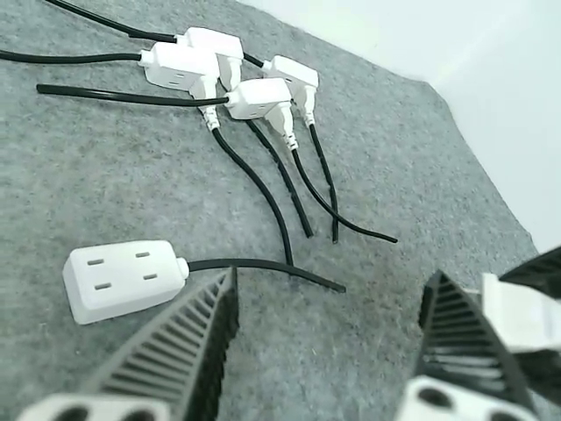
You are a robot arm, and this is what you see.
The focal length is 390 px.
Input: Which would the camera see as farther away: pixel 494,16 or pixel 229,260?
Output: pixel 494,16
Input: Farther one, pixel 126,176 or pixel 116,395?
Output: pixel 126,176
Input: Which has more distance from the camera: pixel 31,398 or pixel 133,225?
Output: pixel 133,225
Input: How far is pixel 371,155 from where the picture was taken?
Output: approx. 441 mm
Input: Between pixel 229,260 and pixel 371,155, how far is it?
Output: approx. 256 mm
